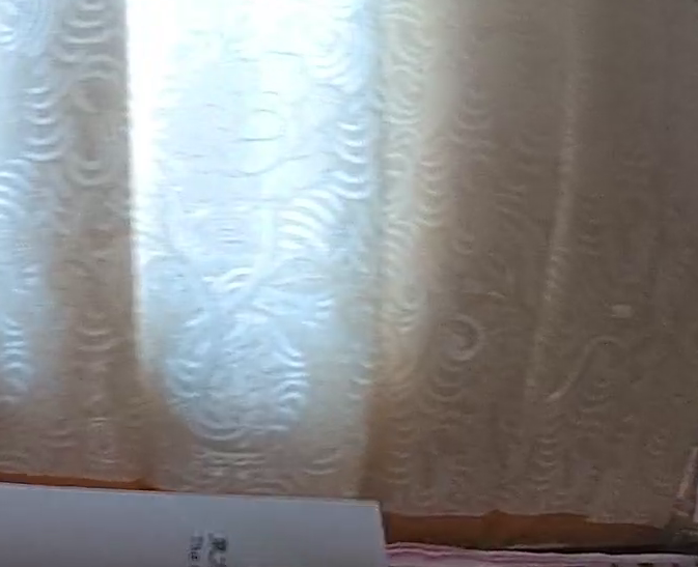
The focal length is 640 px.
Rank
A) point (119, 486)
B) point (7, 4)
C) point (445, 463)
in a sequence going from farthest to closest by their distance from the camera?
1. point (445, 463)
2. point (119, 486)
3. point (7, 4)

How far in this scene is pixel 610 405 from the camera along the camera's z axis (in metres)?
0.444

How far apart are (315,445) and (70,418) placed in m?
0.153

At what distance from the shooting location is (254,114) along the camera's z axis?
1.110ft

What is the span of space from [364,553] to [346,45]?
301 millimetres

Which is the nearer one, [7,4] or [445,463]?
[7,4]

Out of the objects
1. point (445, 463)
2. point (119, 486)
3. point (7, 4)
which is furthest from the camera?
point (445, 463)

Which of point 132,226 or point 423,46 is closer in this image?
point 132,226

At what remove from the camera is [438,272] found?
1.316 ft

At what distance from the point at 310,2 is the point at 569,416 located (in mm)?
317

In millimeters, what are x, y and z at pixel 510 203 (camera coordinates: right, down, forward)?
(104, -53, 393)

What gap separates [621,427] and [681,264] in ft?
0.432

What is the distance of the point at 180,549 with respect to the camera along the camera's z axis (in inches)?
3.58

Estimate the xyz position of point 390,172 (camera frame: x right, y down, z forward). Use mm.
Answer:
(28, -70, 398)

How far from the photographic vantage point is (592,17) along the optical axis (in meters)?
0.383

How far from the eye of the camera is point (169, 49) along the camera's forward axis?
327 mm

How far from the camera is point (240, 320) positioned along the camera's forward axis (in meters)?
0.357

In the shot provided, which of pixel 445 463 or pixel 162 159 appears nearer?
pixel 162 159

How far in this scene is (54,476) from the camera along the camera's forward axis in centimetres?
34.8

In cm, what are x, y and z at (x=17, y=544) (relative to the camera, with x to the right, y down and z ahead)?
(-5.1, 4.0, 8.2)

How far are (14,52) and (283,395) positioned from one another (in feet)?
0.824

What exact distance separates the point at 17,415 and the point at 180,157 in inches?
7.18

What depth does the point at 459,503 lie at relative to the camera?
1.407 feet
